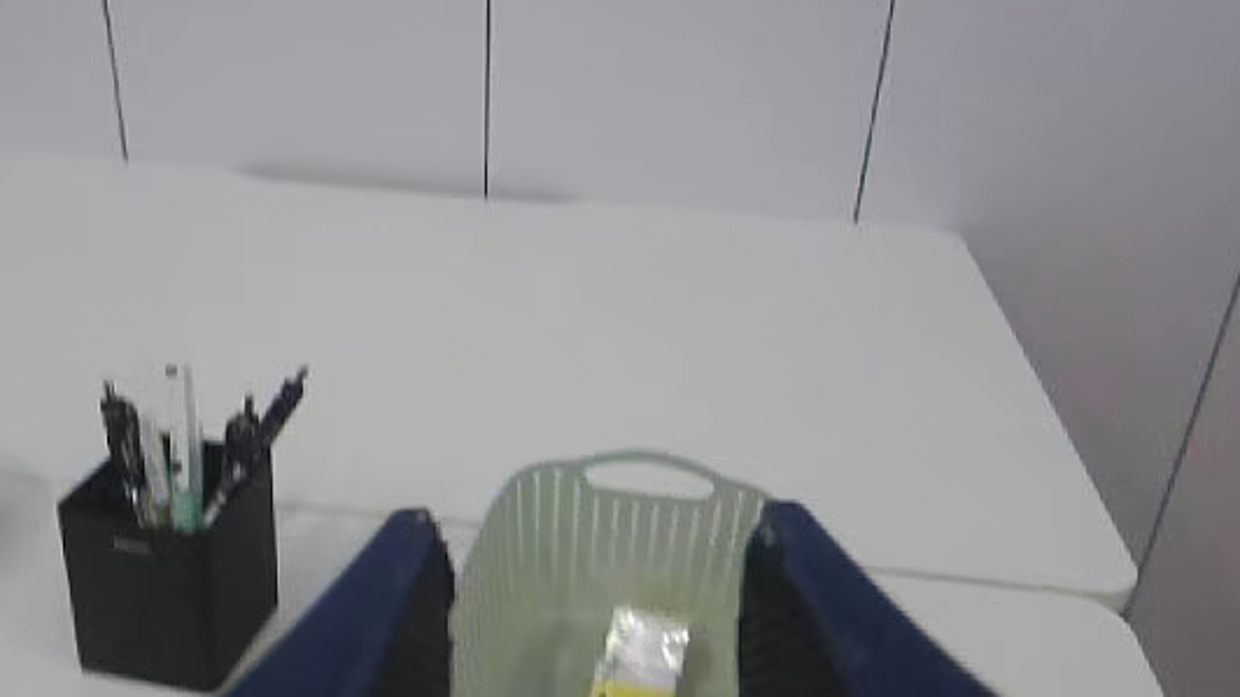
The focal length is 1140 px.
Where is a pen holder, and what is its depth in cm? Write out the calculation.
Position in the image: (171, 604)
Edges: (68, 580), (276, 571)
Span in the image = √((276 - 68)² + (580 - 571)²) = 208 px
Real span ≈ 9.9 cm
Depth = focal length × real span / span in the image = 1140 × 9.9 / 208 = 54.3 cm
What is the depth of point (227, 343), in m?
0.899
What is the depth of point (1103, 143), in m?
1.137
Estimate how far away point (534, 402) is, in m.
0.842
